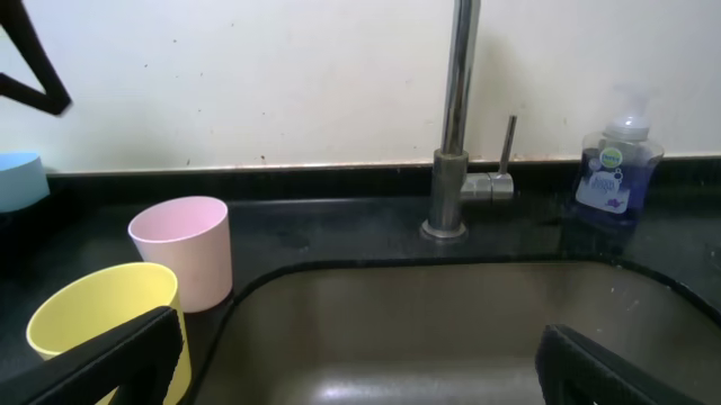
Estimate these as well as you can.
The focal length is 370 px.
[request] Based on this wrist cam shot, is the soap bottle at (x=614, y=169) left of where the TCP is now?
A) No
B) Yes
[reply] A
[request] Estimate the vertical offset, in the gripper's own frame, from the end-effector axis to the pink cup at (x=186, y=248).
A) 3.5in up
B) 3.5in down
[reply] B
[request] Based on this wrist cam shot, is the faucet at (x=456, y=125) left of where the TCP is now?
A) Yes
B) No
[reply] B
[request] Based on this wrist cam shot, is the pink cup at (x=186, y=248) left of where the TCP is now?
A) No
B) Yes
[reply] B
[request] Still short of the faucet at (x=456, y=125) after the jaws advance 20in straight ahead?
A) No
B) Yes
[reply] A
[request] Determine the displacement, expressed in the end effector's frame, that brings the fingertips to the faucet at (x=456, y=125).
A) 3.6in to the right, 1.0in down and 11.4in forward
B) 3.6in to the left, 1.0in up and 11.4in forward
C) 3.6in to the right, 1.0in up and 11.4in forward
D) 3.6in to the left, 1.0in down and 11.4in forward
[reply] A
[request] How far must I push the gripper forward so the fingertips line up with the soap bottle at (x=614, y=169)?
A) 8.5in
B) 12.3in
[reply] B
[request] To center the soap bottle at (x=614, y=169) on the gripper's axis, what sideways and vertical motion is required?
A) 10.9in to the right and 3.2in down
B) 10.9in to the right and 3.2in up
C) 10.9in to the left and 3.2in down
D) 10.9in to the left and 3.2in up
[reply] A
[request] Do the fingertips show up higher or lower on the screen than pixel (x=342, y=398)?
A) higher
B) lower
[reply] A
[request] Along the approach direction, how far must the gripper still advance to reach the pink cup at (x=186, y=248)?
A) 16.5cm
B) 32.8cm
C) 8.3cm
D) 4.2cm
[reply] A
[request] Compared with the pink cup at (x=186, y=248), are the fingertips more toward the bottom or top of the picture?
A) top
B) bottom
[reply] B
